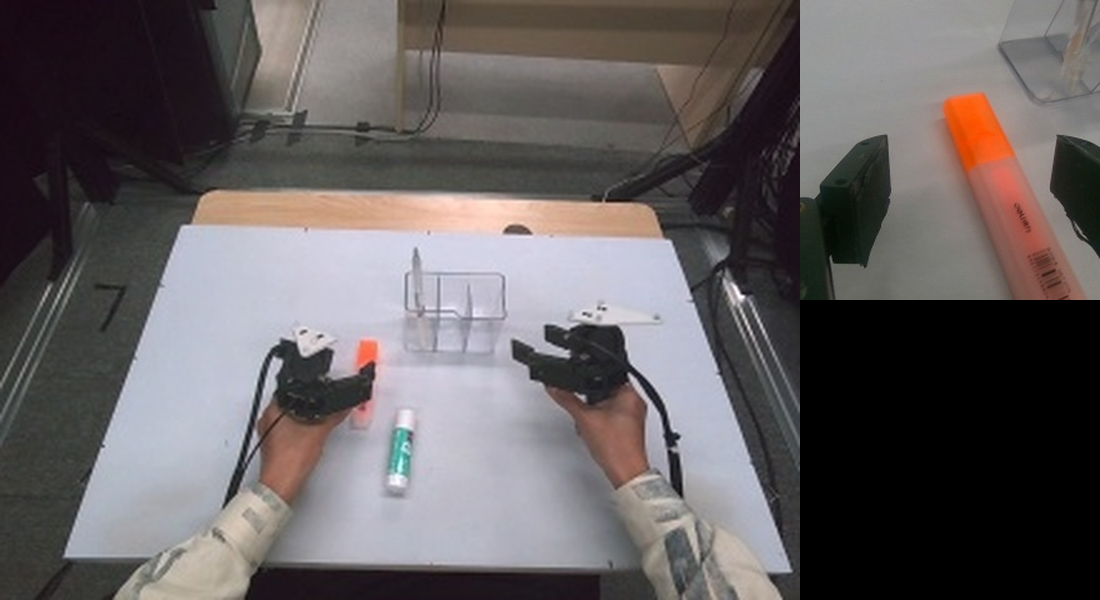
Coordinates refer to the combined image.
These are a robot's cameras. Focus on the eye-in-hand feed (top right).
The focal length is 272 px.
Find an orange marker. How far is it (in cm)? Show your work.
Location: (998, 188)
Endpoints: (982, 215), (1032, 191)
Span in the image = √((1032 − 982)² + (215 − 191)²) = 55 px
Actual span ≈ 2.4 cm
Depth = focal length × actual span ÷ span in the image = 272 × 2.4 ÷ 55 = 11.9 cm
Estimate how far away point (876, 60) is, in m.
0.167
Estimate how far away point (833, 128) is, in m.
0.138
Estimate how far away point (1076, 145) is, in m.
0.087
